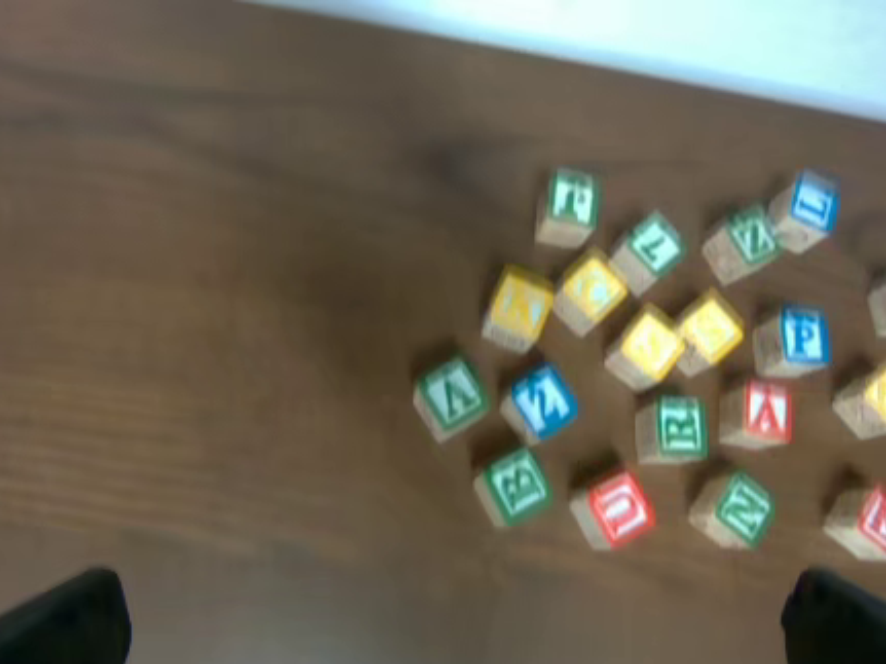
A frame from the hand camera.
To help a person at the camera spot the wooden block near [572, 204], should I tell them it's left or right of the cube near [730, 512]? left
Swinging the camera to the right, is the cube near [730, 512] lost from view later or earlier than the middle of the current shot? later
